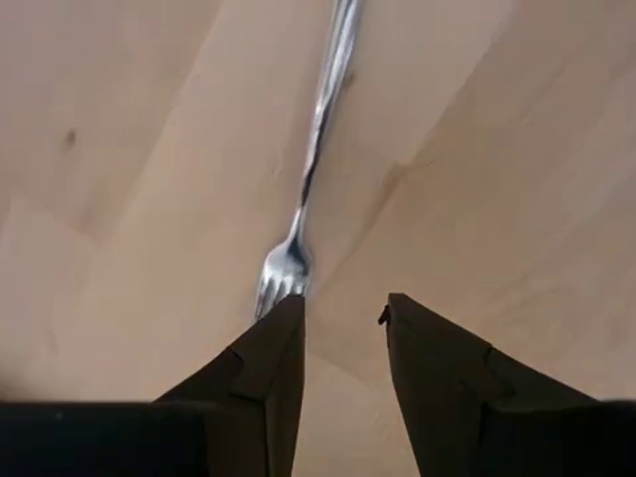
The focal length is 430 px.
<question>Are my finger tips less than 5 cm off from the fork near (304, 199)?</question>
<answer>Nope</answer>
